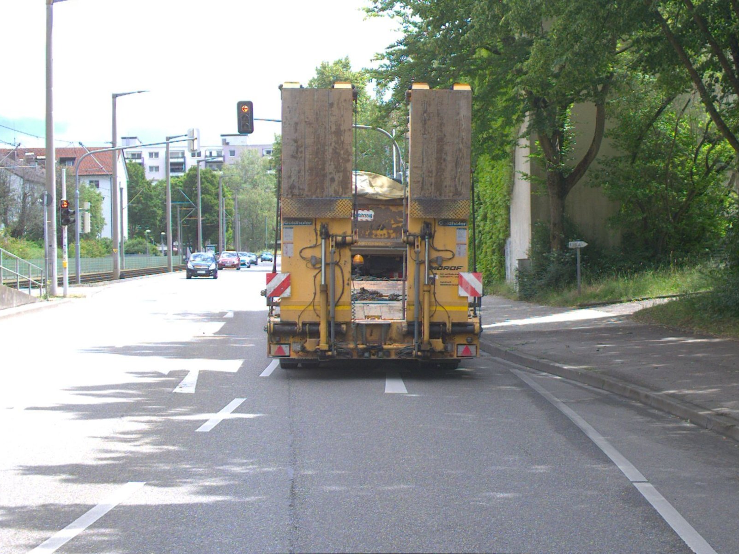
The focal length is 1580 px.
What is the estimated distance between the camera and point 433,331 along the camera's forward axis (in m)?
18.2

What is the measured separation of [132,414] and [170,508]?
559cm

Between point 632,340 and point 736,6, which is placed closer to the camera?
point 632,340

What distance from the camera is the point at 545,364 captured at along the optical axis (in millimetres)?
20919

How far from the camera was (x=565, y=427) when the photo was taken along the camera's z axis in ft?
46.6

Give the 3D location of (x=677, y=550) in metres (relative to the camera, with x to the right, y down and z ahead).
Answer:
(1.62, 1.43, 8.30)

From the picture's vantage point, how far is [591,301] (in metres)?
35.8

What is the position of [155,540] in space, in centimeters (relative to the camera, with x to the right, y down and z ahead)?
(-115, 141, 855)

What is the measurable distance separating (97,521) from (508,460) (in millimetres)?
3841

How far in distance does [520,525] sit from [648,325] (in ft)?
64.9

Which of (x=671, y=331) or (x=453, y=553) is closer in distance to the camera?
(x=453, y=553)

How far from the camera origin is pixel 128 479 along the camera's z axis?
36.1 ft

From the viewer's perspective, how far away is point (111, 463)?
11627 millimetres

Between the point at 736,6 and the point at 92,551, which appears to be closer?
the point at 92,551

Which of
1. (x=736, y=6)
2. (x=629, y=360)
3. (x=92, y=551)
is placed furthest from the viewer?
(x=736, y=6)

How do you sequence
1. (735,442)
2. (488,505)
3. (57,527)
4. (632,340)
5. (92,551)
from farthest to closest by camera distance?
(632,340), (735,442), (488,505), (57,527), (92,551)

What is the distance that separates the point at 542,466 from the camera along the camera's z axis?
11641 mm

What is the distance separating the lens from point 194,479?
11.0 meters

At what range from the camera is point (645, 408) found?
1612cm

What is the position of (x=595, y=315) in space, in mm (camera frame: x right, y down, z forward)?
(4623, 786, 32330)

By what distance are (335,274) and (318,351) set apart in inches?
36.7

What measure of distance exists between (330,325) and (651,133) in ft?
74.7

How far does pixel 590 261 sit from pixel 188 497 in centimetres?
3058
